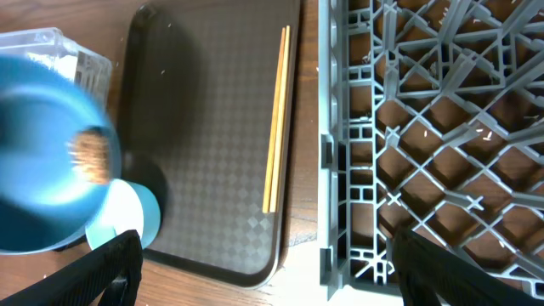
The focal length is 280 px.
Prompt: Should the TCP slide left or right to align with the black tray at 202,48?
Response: left

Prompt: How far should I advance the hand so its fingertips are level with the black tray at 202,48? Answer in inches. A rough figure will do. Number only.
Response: 15

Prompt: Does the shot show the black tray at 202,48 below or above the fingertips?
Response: above

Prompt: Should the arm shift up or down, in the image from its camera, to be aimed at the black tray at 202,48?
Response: up

